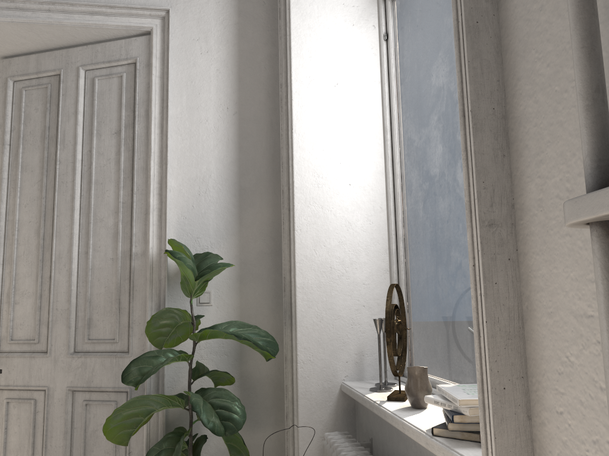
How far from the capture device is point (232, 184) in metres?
2.85

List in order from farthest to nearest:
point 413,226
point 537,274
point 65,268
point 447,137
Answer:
point 65,268, point 413,226, point 447,137, point 537,274

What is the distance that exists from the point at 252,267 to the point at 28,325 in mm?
1279

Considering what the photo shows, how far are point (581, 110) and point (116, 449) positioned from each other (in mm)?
2790

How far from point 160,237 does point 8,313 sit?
1.01 meters

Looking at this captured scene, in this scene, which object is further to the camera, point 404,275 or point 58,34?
point 58,34

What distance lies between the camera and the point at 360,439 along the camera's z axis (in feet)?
7.73

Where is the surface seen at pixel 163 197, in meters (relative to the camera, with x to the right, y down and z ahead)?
(-0.74, -0.18, 2.76)

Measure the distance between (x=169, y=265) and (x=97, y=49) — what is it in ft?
4.35

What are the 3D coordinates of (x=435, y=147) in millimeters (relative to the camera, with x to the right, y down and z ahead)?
(523, -341, 2115)

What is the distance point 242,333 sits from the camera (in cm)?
234

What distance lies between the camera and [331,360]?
2428mm

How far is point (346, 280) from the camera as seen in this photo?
2.49 m

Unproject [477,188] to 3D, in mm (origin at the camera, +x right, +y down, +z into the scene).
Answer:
(196, -50, 600)

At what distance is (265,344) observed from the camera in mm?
2332

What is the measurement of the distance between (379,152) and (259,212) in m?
0.72

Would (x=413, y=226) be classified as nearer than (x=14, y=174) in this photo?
Yes

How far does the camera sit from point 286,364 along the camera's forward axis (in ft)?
8.18

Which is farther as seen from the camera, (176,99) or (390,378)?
(176,99)

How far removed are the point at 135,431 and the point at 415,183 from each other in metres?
1.76

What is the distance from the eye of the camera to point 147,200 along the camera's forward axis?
2.77 metres

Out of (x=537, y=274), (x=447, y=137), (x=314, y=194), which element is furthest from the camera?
(x=314, y=194)

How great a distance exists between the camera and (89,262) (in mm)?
2832
